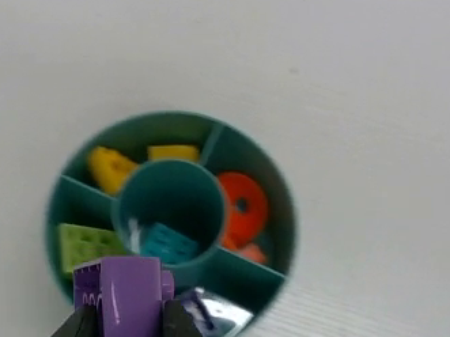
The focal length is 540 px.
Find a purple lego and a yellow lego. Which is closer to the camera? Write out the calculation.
Purple lego: pixel (128, 288), depth ≈ 13.6 cm
Yellow lego: pixel (110, 169), depth ≈ 33.0 cm
Compare the depths: 13.6 < 33.0
Answer: purple lego
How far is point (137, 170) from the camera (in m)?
0.294
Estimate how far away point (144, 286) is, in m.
0.136
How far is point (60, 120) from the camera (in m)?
0.438
